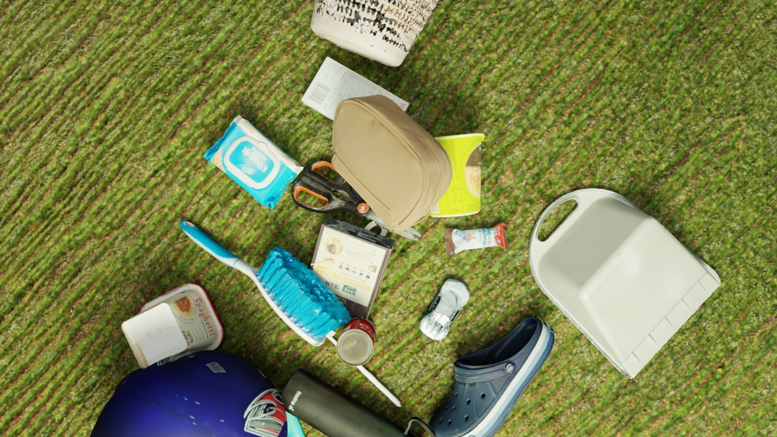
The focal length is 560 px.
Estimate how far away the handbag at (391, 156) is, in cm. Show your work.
Edges: (340, 102), (433, 206)
Real size parallel to the image plane ≈ 20.4 cm
Size in the image = √((433 - 340)² + (206 - 102)²) = 140 px
Distance from the camera = focal length · real size / size in the image = 560 · 20.4 / 140 = 81.6 cm
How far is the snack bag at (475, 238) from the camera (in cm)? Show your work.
Edges: (445, 241), (506, 235)
Real size parallel to the image plane ≈ 10.0 cm
Size in the image = √((506 - 445)² + (241 - 235)²) = 61 px
Distance from the camera = focal length · real size / size in the image = 560 · 10.0 / 61 = 91.8 cm
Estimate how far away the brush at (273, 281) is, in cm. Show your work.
Edges: (183, 220), (321, 343)
Real size parallel to the image plane ≈ 28.7 cm
Size in the image = √((321 - 183)² + (343 - 220)²) = 185 px
Distance from the camera = focal length · real size / size in the image = 560 · 28.7 / 185 = 86.9 cm
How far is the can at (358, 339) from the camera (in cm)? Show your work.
Edges: (356, 317), (356, 366)
Real size parallel to the image plane ≈ 7.4 cm
Size in the image = 366 - 317 = 49 px
Distance from the camera = focal length · real size / size in the image = 560 · 7.4 / 49 = 84.6 cm
